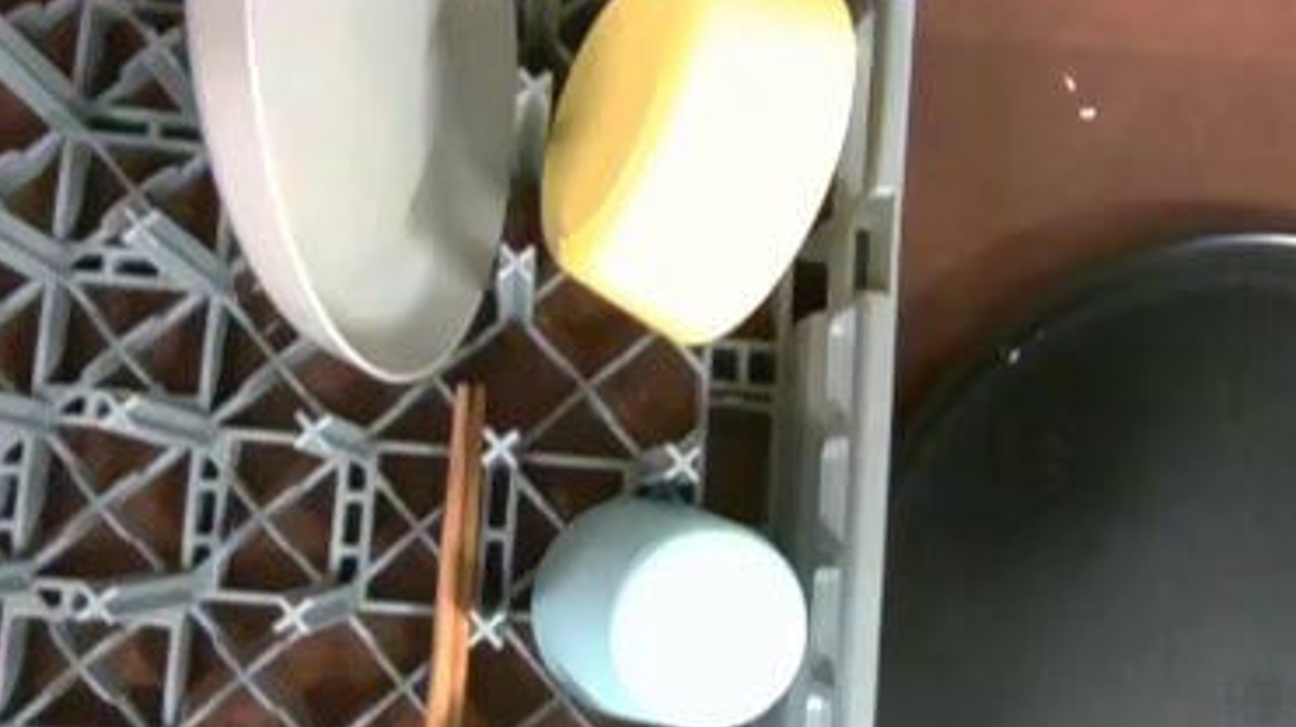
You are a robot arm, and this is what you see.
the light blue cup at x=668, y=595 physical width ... 0.06 metres
